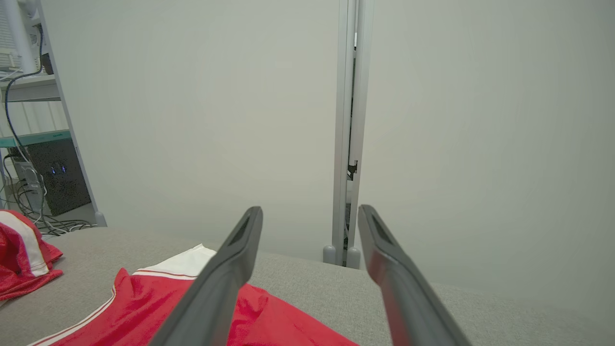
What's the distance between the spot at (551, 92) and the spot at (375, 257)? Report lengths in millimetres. As the crow flies, the spot at (551, 92) to the spot at (375, 257) is 626 millimetres.
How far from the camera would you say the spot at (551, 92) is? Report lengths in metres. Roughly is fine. Measured from the camera, the spot at (551, 92) is 0.44 metres away.
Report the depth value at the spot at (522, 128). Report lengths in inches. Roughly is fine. In this image, the depth of the spot at (522, 128) is roughly 19 inches.
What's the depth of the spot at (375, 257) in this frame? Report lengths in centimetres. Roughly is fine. The distance from the camera to the spot at (375, 257) is 8 centimetres.
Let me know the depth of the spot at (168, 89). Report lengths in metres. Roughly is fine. The spot at (168, 89) appears at a camera distance of 0.68 metres.
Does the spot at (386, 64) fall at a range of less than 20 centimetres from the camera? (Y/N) N.
